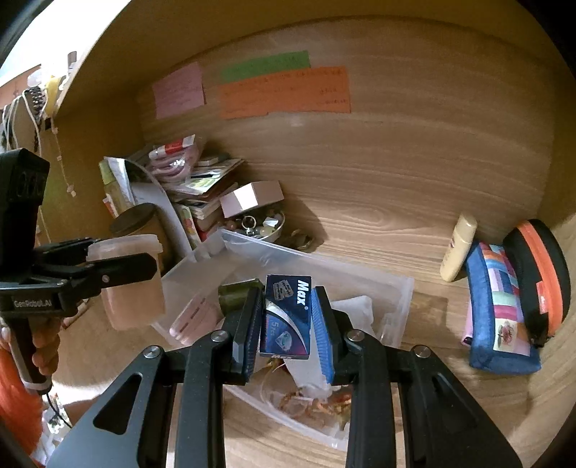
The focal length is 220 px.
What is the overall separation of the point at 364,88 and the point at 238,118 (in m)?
0.198

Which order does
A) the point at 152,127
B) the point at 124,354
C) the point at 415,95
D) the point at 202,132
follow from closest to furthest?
the point at 415,95 → the point at 124,354 → the point at 202,132 → the point at 152,127

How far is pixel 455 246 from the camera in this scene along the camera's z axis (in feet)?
0.769

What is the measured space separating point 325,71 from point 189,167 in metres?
0.240

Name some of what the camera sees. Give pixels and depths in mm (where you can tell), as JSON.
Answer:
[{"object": "patchwork blue pouch", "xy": [500, 310]}, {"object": "black-and-orange case", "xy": [540, 266]}, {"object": "cream tube", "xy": [459, 252], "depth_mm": 227}, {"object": "small blue box", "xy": [286, 317], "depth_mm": 113}, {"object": "dark green bottle", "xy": [236, 295], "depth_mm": 253}]

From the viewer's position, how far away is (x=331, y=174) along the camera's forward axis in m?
0.309

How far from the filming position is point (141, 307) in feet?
0.436

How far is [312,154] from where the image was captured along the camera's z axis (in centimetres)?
30.3

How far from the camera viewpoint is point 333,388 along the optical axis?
154 mm

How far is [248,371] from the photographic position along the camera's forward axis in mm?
68

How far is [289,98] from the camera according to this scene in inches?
10.39

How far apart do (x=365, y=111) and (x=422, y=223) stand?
178 mm

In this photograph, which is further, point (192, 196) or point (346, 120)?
point (192, 196)

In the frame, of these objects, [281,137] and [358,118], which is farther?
[281,137]

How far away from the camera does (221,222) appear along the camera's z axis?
1.160 feet

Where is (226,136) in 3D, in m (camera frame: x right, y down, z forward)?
(-0.100, -0.175, 0.344)

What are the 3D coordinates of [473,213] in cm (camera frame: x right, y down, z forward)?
(27.0, -3.7, 23.2)

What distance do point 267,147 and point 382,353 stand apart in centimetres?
32.4
